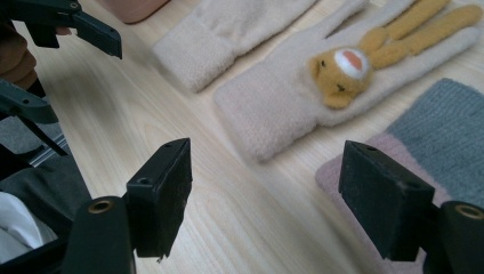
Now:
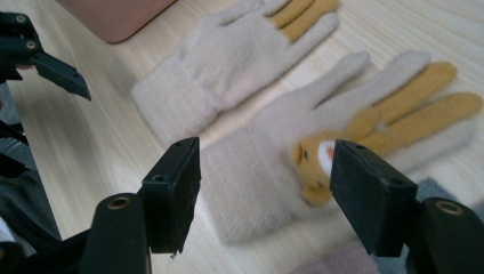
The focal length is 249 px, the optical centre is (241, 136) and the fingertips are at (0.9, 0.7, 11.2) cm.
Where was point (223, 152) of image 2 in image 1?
[243, 81]
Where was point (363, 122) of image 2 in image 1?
[373, 39]
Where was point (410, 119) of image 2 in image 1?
[416, 33]
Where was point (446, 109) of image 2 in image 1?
[450, 19]
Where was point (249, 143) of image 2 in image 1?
[267, 71]
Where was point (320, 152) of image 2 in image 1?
[337, 56]
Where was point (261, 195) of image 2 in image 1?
[284, 107]
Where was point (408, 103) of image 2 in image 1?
[412, 21]
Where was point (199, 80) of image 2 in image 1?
[215, 30]
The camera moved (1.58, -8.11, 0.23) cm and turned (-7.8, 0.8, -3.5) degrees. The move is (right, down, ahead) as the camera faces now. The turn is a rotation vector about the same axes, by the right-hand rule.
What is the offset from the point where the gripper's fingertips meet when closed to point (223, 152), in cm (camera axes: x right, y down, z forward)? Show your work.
Same point in image 1: (243, 81)
Lens distortion: small
Corrected for the turn = (243, 81) rotated by (7.8, -0.8, 3.5) degrees = (244, 44)
Parallax in y = 44 - 152 = -108 px
Pixels from centre = 44 - 136 = -92 px
Depth = (focal length * move down - pixels from centre * move ahead) / parallax = (249 * (-8.11) - (-92) * 0.23) / (-108) = (-2019.39 - (-21.16)) / (-108) = -1998.23 / (-108) = 18.5 cm
Right of the camera = (x - centre x) * depth / focal length = (223 - 241) * 18.5 / 249 = -1.3 cm
Down from the camera = (y - centre y) * depth / focal length = (152 - 136) * 18.5 / 249 = 1.2 cm
From the fingertips = (right, down, depth) - fingertips = (-1.3, 1.2, 18.5) - (0.9, 0.7, 11.2) = (-2.2, 0.5, 7.3) cm
Between the fingers? no
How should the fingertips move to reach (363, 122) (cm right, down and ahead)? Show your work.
Same point in image 1: (373, 39)
Lens distortion: small
Corrected for the turn = (373, 39) rotated by (7.8, -0.8, 3.5) degrees = (384, 7)
Parallax in y = 7 - 122 = -115 px
Pixels from centre = 7 - 136 = -129 px
Depth = (focal length * move down - pixels from centre * move ahead) / parallax = (249 * (-8.11) - (-129) * 0.23) / (-115) = (-2019.39 - (-29.67)) / (-115) = -1989.72 / (-115) = 17.3 cm
Right of the camera = (x - centre x) * depth / focal length = (363 - 241) * 17.3 / 249 = 8.5 cm
Down from the camera = (y - centre y) * depth / focal length = (122 - 136) * 17.3 / 249 = -1.0 cm
From the fingertips = (right, down, depth) - fingertips = (8.5, -1.0, 17.3) - (0.9, 0.7, 11.2) = (7.6, -1.7, 6.1) cm
Between the fingers? no
